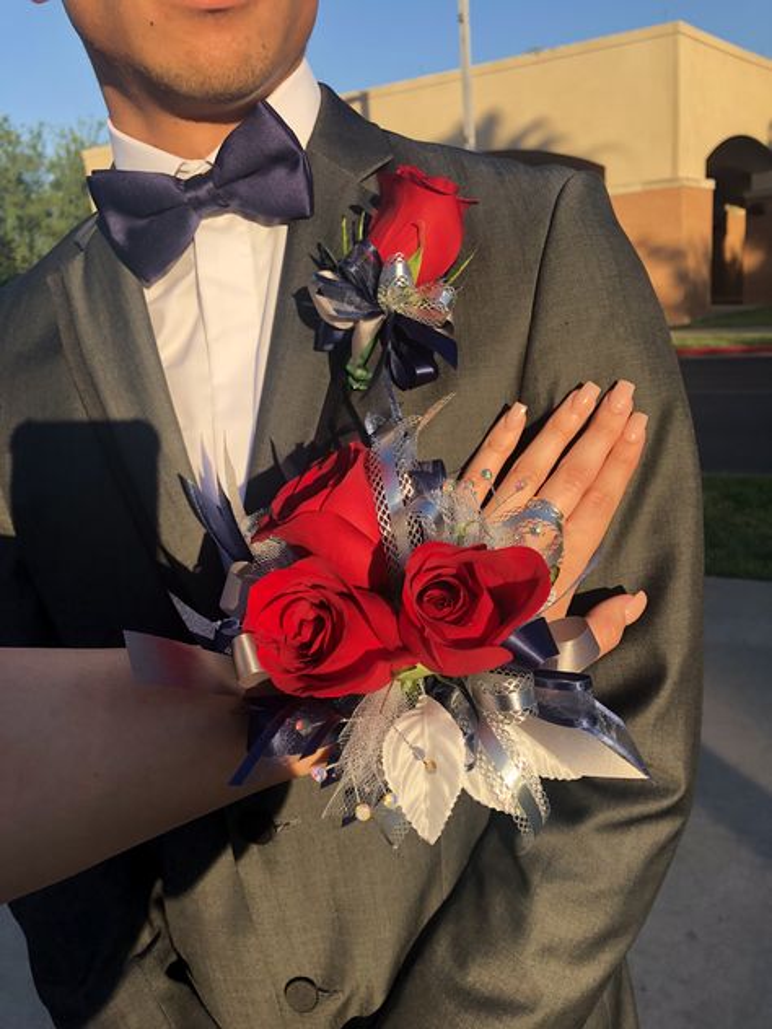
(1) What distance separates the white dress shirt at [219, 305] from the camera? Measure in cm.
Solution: approx. 76.1 centimetres
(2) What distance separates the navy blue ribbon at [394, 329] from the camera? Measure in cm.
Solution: approx. 66.7 centimetres
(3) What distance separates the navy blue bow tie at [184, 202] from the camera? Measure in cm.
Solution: approx. 75.4 centimetres
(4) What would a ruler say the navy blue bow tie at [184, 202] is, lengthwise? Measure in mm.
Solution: approx. 110 millimetres
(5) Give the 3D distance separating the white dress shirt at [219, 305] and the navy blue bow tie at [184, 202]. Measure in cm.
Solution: approx. 5.5 centimetres
